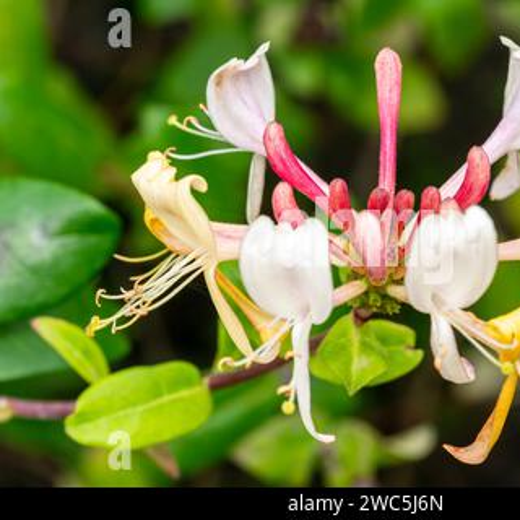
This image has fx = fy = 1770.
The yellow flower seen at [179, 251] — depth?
0.224 m
